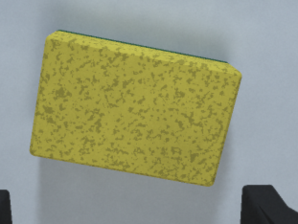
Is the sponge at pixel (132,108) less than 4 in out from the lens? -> No.
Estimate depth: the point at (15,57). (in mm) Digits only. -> 241
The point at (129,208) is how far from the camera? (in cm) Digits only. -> 27.2
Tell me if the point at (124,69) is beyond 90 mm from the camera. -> Yes.
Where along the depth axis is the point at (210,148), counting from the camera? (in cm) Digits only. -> 23.1
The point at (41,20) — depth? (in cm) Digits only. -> 23.6
